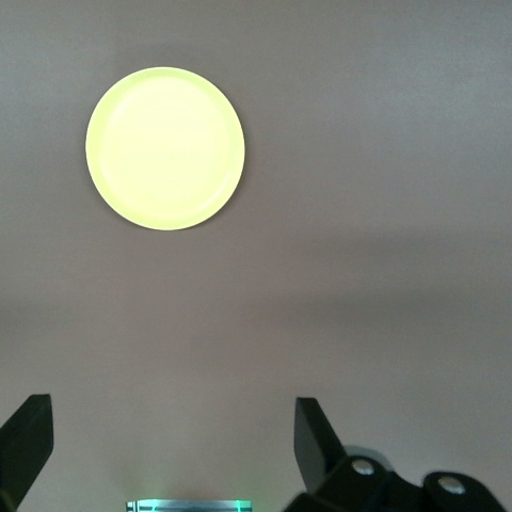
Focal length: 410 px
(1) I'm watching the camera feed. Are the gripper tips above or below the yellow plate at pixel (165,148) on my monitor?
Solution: below
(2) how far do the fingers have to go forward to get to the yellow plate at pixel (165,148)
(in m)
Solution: 0.351 m
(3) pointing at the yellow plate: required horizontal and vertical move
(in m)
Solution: 0.033 m left; 0.151 m up
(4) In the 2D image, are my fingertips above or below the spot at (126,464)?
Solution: above
